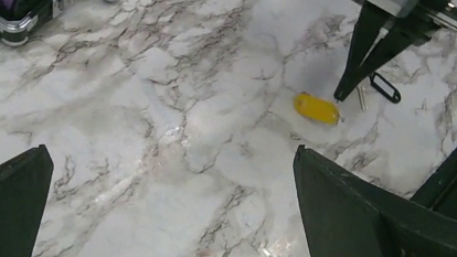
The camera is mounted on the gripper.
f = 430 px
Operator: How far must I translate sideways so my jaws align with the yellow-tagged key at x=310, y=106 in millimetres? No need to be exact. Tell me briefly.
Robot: Best guess: 131 millimeters right.
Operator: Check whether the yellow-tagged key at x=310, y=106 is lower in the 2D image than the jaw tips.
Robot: No.
